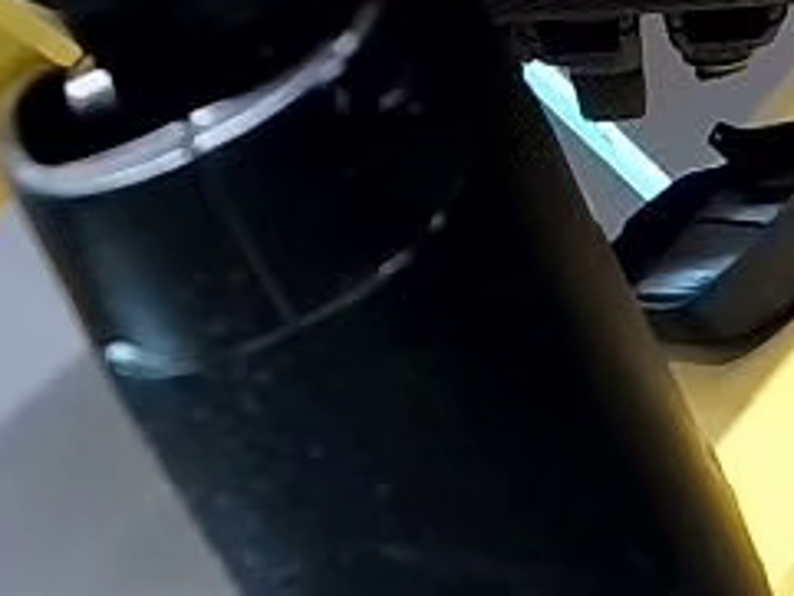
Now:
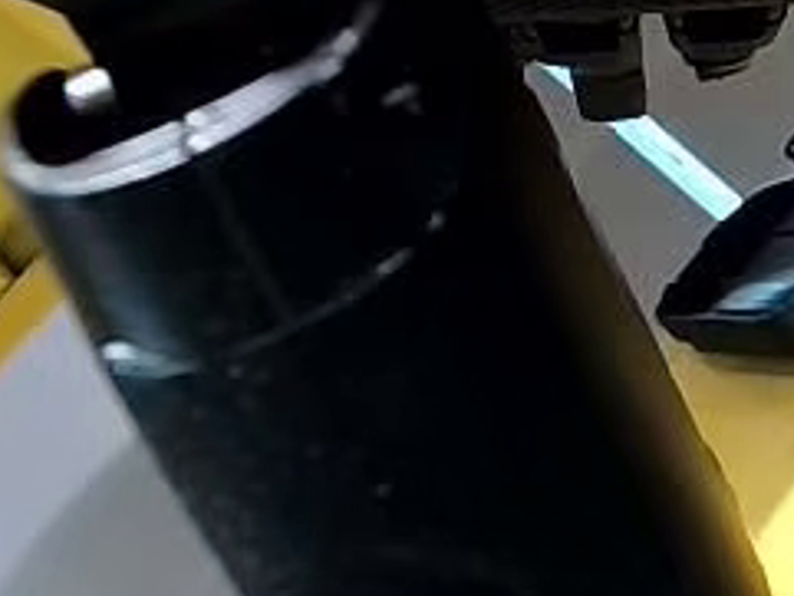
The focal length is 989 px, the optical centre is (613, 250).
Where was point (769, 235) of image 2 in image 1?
[689, 221]
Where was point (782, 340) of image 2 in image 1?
[697, 328]
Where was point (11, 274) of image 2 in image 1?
out of view
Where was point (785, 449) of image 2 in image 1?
hidden
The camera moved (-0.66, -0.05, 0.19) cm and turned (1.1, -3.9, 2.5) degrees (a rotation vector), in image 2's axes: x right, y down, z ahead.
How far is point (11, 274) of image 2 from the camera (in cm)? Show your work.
Match in image 1: out of view, so can't triangulate
Depth by eye: about 58.9 cm
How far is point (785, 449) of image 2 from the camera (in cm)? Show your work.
Match in image 1: hidden, so can't triangulate
Depth by eye: about 45.4 cm
